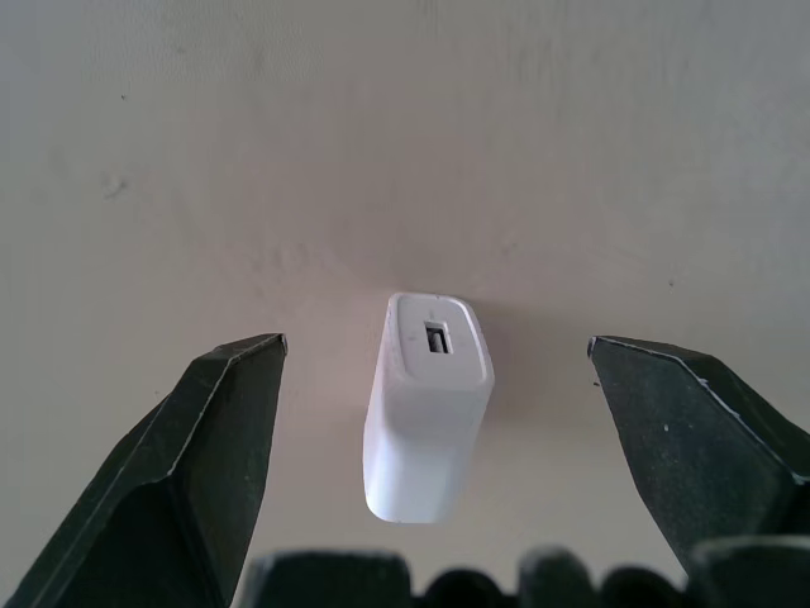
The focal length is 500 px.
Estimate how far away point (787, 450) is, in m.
0.061
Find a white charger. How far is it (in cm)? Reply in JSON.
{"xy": [434, 379], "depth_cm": 9.6}
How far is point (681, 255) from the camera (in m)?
0.136
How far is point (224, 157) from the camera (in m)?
0.115
